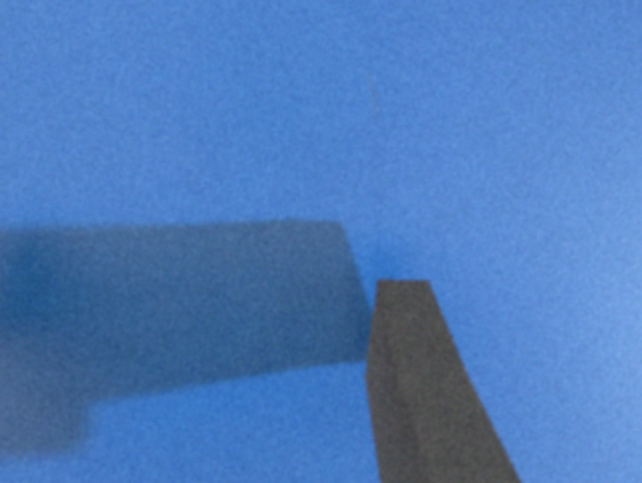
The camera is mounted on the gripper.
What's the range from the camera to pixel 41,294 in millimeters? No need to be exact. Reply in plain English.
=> 142 millimetres, roughly.
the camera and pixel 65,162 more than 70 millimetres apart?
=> Yes
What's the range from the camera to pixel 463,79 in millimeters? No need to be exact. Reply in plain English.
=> The camera is 135 millimetres from pixel 463,79.
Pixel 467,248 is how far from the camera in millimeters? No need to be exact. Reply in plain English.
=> The camera is 141 millimetres from pixel 467,248.
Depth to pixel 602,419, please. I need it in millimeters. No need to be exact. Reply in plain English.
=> The depth is 147 millimetres.
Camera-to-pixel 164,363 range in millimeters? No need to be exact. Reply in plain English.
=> Its depth is about 144 millimetres.
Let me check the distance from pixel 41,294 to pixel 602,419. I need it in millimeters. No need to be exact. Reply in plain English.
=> They're about 93 millimetres apart.
